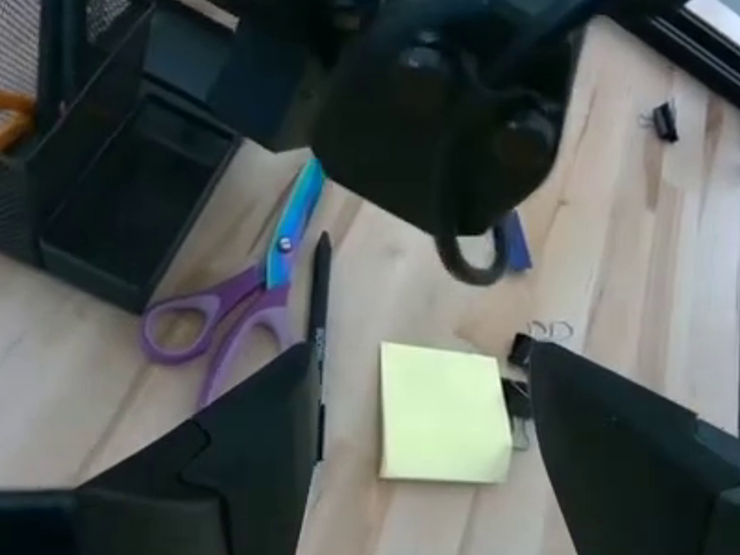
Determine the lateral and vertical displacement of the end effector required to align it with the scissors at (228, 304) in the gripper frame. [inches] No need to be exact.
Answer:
Aligning the claw with the scissors at (228, 304) in gripper coordinates takes 3 inches to the left and 3 inches down.
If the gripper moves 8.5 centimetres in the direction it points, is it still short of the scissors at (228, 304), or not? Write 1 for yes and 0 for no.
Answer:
1
